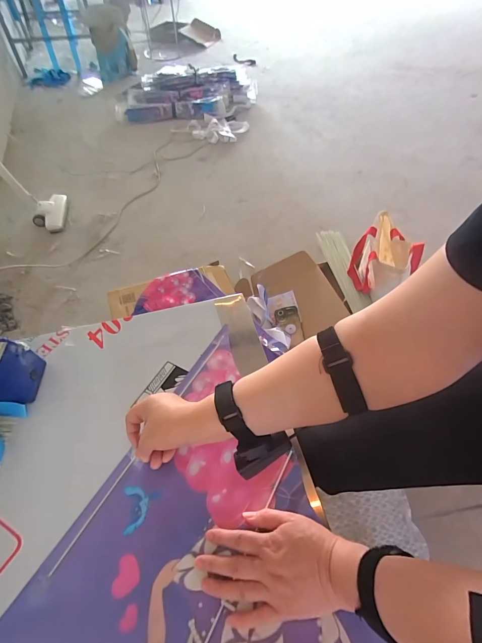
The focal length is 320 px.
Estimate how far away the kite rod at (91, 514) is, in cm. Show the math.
Edge pixels: (134, 455), (49, 577)
Actual span ≈ 18.8 cm
Span in pixels = √((134 − 49)² + (577 − 455)²) = 149 px
Distance = focal length × actual span / span in pixels = 320 × 18.8 / 149 = 40.4 cm
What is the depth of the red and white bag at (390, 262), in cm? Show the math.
Edge pixels: (402, 233), (356, 290)
Actual span ≈ 23.2 cm
Span in pixels = √((402 − 356)² + (290 − 233)²) = 73 px
Distance = focal length × actual span / span in pixels = 320 × 23.2 / 73 = 101.7 cm
